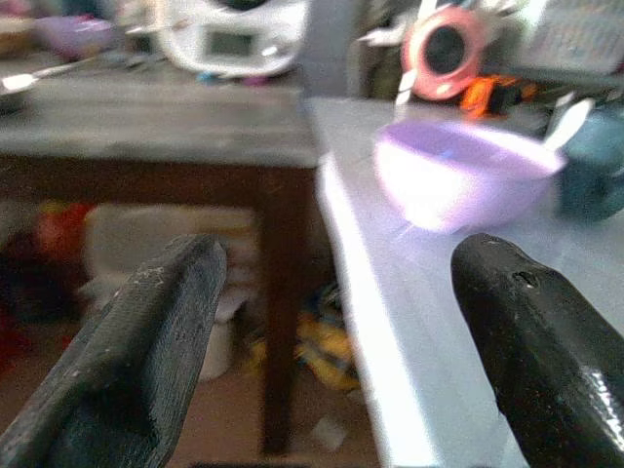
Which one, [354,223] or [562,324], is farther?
[354,223]

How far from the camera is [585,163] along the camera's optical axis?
318 millimetres

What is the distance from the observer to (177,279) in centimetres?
7.2

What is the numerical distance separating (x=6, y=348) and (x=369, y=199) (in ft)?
3.347

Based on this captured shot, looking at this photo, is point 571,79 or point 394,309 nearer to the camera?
point 394,309

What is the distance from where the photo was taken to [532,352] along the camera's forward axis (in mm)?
65

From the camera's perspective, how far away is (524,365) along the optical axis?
6.7cm

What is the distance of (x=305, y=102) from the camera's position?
68.2 cm

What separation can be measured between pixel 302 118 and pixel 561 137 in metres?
0.344

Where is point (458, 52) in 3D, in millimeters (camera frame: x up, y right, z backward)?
(322, 256, -699)

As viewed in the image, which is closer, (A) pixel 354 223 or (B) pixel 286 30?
(A) pixel 354 223

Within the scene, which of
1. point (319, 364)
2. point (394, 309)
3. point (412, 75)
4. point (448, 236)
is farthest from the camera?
point (319, 364)

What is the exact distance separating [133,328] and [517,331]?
64mm

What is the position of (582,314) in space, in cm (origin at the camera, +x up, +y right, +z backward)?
(-1.3, 4.3, -6.3)

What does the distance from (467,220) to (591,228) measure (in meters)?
0.136

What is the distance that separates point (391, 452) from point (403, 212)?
0.196 metres

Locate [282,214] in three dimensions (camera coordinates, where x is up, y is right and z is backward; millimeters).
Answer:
(24, -43, -515)

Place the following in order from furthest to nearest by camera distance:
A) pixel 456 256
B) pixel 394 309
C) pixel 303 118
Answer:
pixel 303 118, pixel 394 309, pixel 456 256

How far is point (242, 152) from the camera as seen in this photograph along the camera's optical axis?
456mm

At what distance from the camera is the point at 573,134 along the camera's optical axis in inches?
12.80

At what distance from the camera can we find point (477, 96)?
0.709 meters

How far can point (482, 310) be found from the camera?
0.083 meters

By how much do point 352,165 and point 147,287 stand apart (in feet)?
1.227
